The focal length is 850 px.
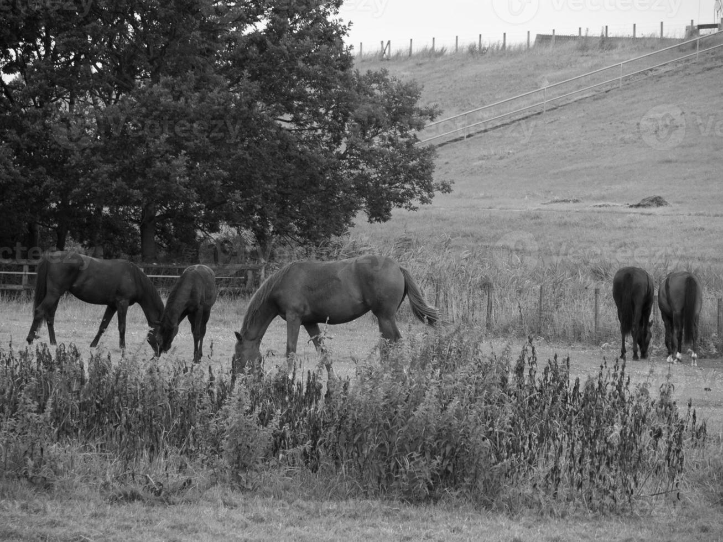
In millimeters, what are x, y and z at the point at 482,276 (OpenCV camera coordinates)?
(3082, 148, 21672)

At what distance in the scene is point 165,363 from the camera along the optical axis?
8.23 metres

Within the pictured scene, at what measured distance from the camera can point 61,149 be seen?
909 inches

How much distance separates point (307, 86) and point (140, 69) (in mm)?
5100

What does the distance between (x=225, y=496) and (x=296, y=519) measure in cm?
68

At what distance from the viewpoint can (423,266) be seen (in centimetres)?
2344

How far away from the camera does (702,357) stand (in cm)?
1723

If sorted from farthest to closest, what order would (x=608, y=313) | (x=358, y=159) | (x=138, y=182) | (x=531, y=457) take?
(x=358, y=159) → (x=138, y=182) → (x=608, y=313) → (x=531, y=457)

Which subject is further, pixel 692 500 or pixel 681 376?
pixel 681 376

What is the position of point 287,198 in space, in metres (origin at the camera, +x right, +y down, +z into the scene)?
(-2.29, -2.25, 26.39)

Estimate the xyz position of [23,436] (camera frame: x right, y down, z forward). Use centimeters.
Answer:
(-283, 138, 709)

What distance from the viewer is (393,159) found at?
1037 inches

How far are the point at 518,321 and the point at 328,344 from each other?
17.9ft

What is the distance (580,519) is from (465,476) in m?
0.94

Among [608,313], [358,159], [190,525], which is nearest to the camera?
[190,525]

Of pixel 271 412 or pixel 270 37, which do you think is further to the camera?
pixel 270 37

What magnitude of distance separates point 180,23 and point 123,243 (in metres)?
7.41

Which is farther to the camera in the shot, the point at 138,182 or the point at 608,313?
the point at 138,182

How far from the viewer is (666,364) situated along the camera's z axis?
16.0m

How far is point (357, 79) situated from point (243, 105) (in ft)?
16.2

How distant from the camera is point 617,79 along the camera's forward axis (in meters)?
61.0

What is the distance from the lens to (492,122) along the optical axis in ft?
185

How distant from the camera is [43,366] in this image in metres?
8.68
